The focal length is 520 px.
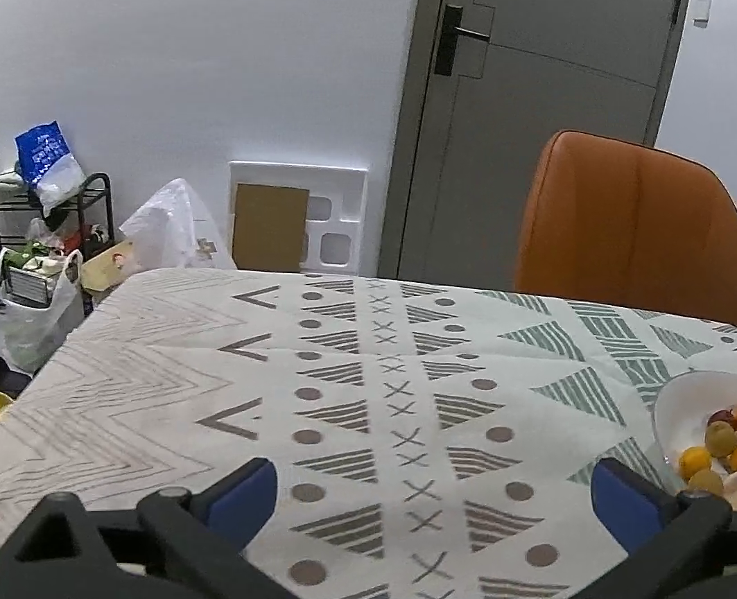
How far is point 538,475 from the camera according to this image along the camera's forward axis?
11.69 inches

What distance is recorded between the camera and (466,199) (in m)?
1.698

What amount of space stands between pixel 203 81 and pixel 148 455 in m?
1.539

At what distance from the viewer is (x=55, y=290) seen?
137.6 cm

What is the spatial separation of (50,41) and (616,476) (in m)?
2.042

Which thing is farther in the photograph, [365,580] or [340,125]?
[340,125]

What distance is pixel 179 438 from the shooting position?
30.1 centimetres

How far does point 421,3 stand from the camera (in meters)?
1.410

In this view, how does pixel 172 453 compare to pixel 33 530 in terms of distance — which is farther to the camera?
pixel 172 453

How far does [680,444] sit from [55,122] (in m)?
1.998

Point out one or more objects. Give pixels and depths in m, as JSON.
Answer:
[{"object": "plate", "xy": [685, 406], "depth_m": 0.334}, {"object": "patterned tablecloth", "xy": [331, 406], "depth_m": 0.343}]

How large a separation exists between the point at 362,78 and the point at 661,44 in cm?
102.3

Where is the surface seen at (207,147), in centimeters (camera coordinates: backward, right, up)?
(-163.0, -54.8, 51.2)

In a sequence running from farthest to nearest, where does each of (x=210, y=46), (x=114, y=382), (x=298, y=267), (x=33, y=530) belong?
(x=298, y=267) > (x=210, y=46) > (x=114, y=382) > (x=33, y=530)

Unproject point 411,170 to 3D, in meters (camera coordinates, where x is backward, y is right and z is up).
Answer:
(-1.659, 0.134, 0.425)

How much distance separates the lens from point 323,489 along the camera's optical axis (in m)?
0.272

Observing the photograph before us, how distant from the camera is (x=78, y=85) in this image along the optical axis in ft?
4.949

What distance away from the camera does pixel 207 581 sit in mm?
65
